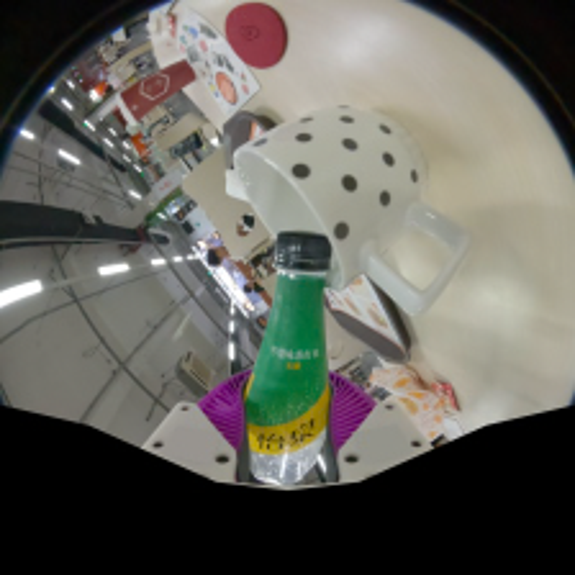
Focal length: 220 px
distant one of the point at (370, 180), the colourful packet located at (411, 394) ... colourful packet located at (411, 394)
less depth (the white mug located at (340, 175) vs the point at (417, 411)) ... white mug located at (340, 175)
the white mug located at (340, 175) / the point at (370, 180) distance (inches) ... 0.5
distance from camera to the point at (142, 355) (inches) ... 140.8
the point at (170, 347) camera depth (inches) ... 179.4
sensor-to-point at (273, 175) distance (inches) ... 4.6
